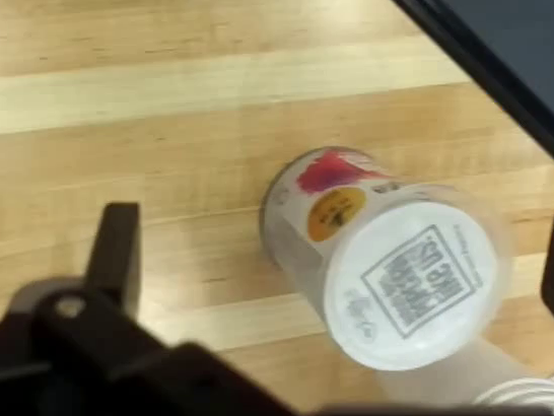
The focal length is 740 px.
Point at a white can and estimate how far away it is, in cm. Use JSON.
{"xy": [384, 244], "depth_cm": 29.6}
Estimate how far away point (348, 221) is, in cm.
30.1
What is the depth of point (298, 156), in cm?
37.7
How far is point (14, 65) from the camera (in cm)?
33.5
